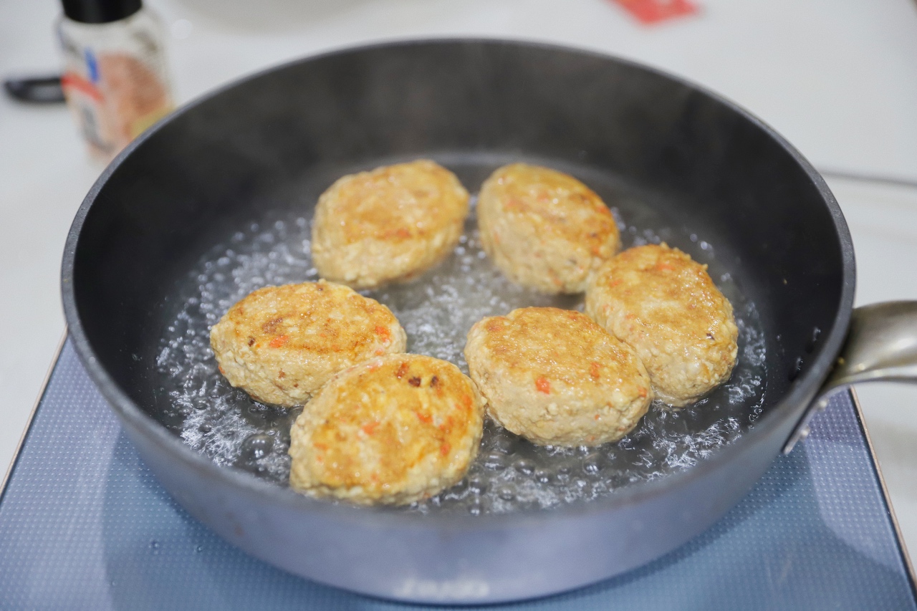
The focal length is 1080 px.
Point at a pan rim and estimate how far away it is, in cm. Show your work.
Position in the image: (463, 521)
Opposite edges: (78, 345), (848, 323)
Apparent span = √((848 - 78)² + (345 - 323)²) = 770 px
Actual span ≈ 24.9 cm
Depth = focal length · actual span / apparent span = 1080 · 24.9 / 770 = 34.9 cm
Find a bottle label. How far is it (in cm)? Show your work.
Position in the image: (113, 94)
Opposite edges: (61, 34), (140, 133)
Apparent span = √((140 - 61)² + (133 - 34)²) = 127 px
Actual span ≈ 6.6 cm
Depth = focal length · actual span / apparent span = 1080 · 6.6 / 127 = 56.1 cm
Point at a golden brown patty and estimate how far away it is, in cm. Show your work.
Position in the image: (300, 339)
Opposite edges: (215, 355), (397, 320)
Apparent span = √((397 - 215)² + (355 - 320)²) = 185 px
Actual span ≈ 7.4 cm
Depth = focal length · actual span / apparent span = 1080 · 7.4 / 185 = 43.2 cm
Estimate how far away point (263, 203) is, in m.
0.536
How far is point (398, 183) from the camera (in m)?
0.501
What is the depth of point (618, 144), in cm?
54.9
